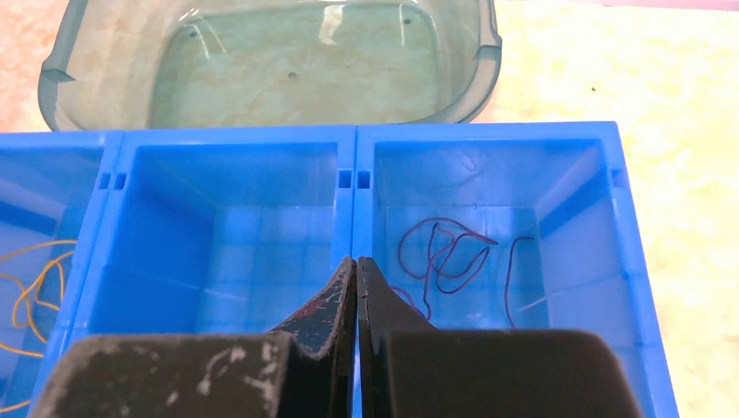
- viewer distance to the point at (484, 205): 32 cm
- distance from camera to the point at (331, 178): 27 cm
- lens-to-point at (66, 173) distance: 28 cm
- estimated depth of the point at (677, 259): 30 cm
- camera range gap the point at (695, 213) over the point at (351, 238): 9 cm
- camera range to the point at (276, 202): 33 cm
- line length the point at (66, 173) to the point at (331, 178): 20 cm
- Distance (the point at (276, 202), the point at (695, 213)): 35 cm
